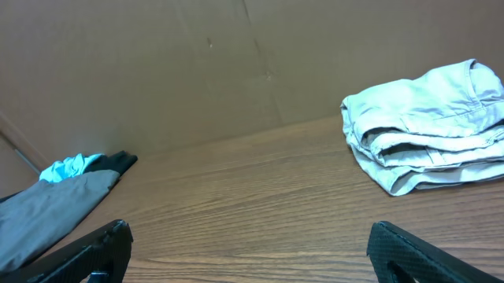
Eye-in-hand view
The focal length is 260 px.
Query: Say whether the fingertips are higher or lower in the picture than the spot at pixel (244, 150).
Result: Lower
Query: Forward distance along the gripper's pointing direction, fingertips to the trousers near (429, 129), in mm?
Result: 270 mm
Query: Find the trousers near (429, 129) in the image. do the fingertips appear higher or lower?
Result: Lower
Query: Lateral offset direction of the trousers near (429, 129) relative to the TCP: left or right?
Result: Right
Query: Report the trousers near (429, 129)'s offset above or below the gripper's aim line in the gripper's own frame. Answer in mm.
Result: 66 mm down
